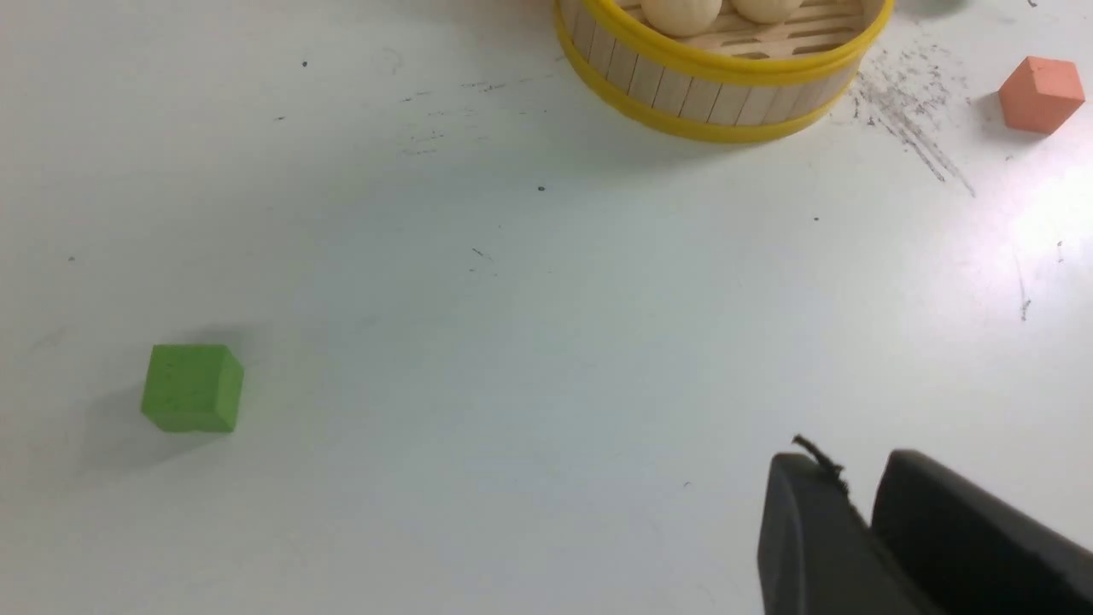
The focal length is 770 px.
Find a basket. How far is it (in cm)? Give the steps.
Location: (738, 84)
Edges: (575, 70), (856, 70)
Size in the image = 856 - 575 = 281 px
Real size ~ 18.2 cm
Depth = focal length * real size / size in the image = 770 * 18.2 / 281 = 49.9 cm
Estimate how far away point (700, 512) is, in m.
0.401
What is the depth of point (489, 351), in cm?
43.3
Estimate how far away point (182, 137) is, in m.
0.480
